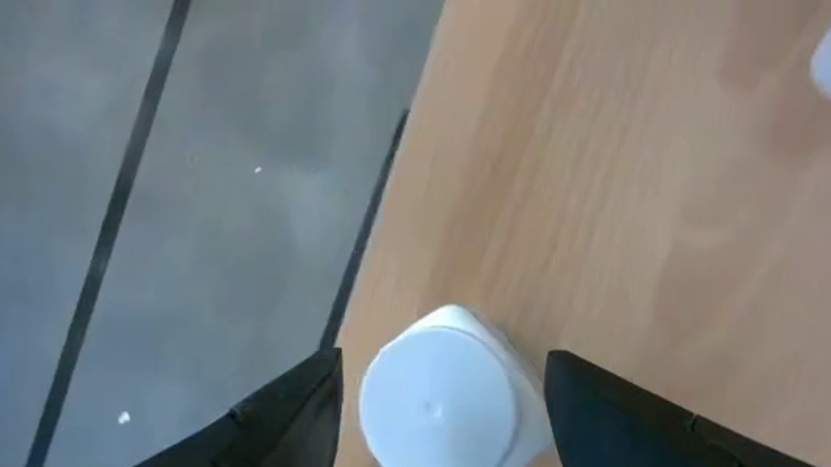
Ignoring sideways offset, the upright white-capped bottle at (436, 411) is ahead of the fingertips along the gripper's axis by 0.3 inches.
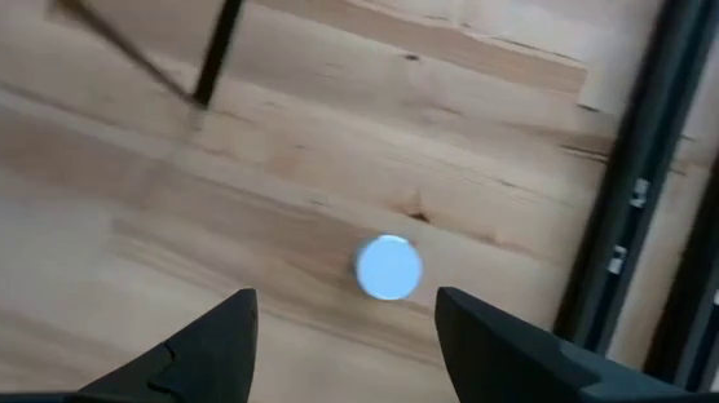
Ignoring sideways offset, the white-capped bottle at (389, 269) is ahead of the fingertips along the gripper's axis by 2.7 inches.
